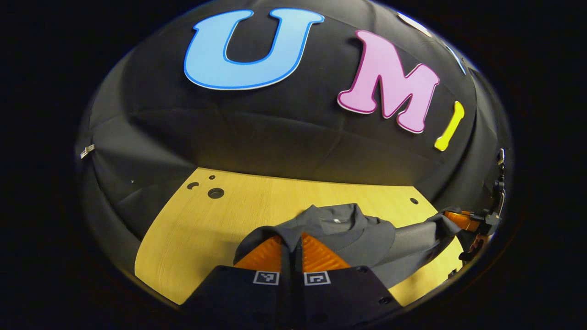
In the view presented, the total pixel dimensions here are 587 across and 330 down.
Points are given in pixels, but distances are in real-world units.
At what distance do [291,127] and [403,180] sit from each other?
0.588m

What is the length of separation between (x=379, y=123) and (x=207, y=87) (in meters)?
0.474

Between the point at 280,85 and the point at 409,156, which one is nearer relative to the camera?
the point at 280,85

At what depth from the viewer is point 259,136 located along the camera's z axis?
1.281 feet

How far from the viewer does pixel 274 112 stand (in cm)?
33.8

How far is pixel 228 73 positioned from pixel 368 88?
343 mm

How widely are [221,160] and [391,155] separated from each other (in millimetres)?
597

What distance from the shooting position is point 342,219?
39.7 cm

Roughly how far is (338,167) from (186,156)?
0.544 m

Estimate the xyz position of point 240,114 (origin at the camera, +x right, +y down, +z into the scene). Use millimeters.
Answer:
(-134, -155, 335)

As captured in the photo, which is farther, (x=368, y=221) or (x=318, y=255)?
(x=368, y=221)

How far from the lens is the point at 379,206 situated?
0.457m

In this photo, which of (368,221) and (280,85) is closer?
(280,85)

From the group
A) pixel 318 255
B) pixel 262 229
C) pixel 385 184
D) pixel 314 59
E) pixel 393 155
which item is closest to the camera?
pixel 318 255

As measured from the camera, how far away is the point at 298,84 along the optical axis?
289 mm

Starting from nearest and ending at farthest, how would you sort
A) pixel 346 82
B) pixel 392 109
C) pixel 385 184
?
pixel 346 82
pixel 392 109
pixel 385 184

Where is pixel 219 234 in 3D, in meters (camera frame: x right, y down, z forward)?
(-0.166, 0.171, 0.273)

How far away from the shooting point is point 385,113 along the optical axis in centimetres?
33.3

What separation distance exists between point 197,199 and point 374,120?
577 millimetres

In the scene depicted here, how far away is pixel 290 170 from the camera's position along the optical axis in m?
0.497

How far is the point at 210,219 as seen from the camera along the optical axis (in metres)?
0.305

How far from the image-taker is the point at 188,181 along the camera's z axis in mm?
413

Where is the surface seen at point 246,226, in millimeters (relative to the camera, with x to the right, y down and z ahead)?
(-111, 160, 317)
